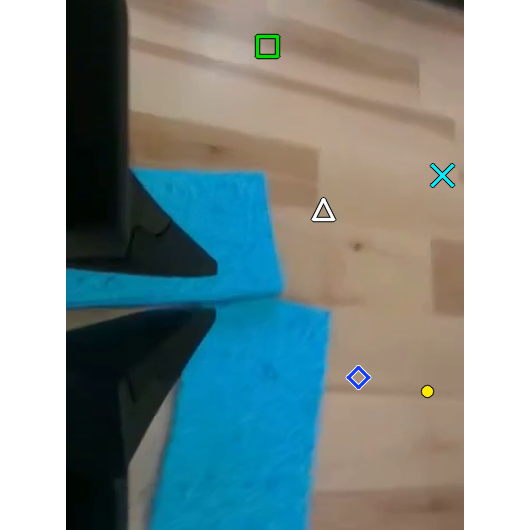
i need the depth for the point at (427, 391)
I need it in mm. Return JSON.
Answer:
{"result_mm": 197}
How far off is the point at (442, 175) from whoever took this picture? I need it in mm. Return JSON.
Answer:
{"result_mm": 228}
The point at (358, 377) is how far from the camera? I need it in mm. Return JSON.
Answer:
{"result_mm": 191}
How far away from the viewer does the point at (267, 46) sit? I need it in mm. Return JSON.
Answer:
{"result_mm": 216}
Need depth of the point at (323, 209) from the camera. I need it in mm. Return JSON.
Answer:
{"result_mm": 204}
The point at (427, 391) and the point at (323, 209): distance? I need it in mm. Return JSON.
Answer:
{"result_mm": 114}
